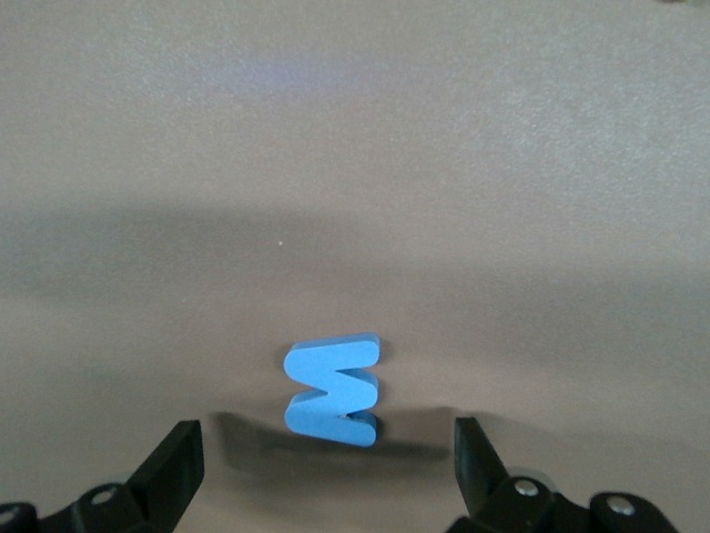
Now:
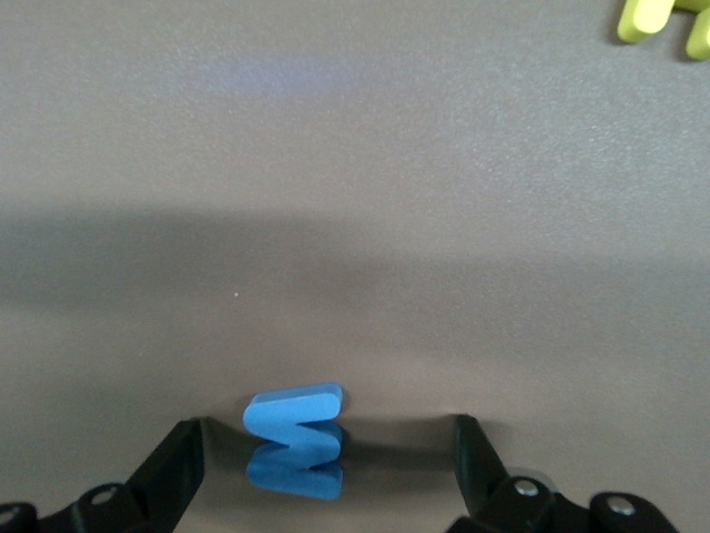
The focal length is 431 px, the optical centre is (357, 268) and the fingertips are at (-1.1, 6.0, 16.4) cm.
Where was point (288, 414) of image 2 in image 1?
[328, 360]
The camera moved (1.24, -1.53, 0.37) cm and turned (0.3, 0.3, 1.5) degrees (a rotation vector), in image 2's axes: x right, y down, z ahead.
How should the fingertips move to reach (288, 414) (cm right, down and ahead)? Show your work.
Same point in image 1: (328, 360)
Lens distortion: small
Corrected for the turn = (328, 360) rotated by (-0.3, -0.3, -1.5) degrees = (328, 363)
Parallax in y = 363 - 414 = -51 px
Pixels from centre = 363 - 268 = 95 px
Depth = (focal length * move down - pixels from centre * move ahead) / parallax = (431 * (-1.53) - 95 * 0.37) / (-51) = (-659.43 - 35.15) / (-51) = -694.58 / (-51) = 13.6 cm
Right of the camera = (x - centre x) * depth / focal length = (288 - 357) * 13.6 / 431 = -2.2 cm
Down from the camera = (y - centre y) * depth / focal length = (414 - 268) * 13.6 / 431 = 4.6 cm
Offset = (right, down, depth) - fingertips = (-2.2, 4.6, 13.6) - (-1.1, 6.0, 16.4) = (-1.1, -1.4, -2.8) cm
Between the fingers? maybe
